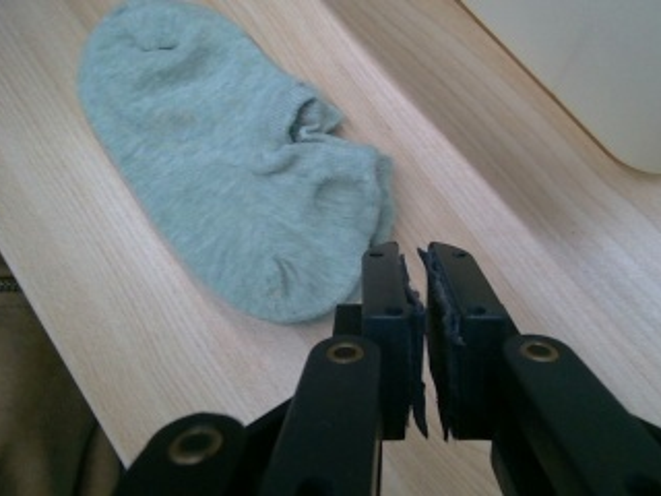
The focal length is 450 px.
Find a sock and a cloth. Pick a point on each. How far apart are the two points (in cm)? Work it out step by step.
Sock: pixel (265, 193), depth ≈ 17.4 cm
Cloth: pixel (23, 445), depth ≈ 18.9 cm
Gap across the image ≈ 14.9 cm
Depth gap = 18.9 − 17.4 = 1.5 cm
Straight-line distance = √(gap across the image² + depth gap²) = √(14.9² + 1.5²) = 15.0 cm
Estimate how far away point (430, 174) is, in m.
0.180
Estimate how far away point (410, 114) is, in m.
0.185
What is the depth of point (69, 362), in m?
0.179
